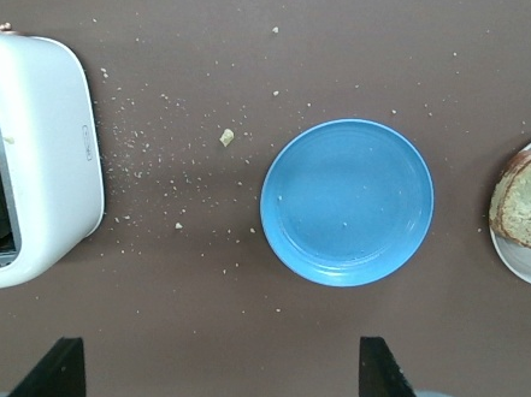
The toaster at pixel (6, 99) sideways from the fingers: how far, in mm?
187 left
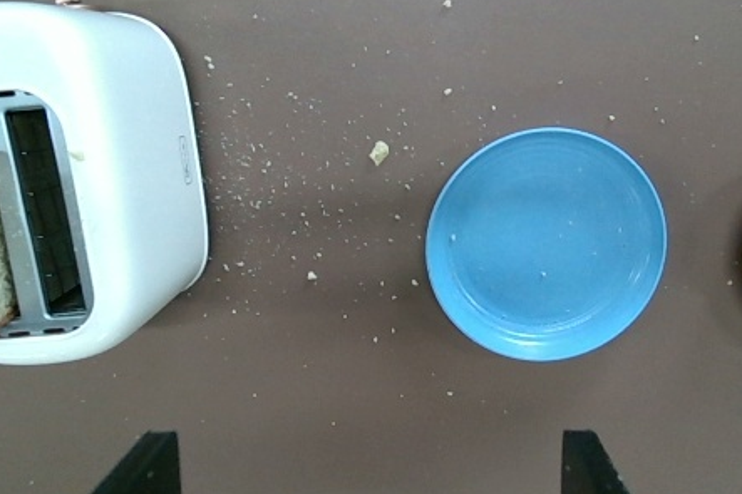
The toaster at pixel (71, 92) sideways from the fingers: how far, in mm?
187 left
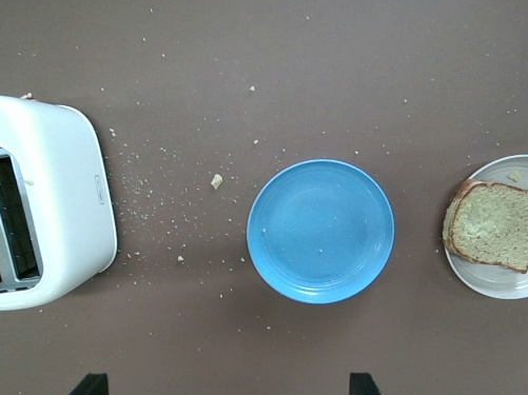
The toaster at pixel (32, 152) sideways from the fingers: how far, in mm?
212 left
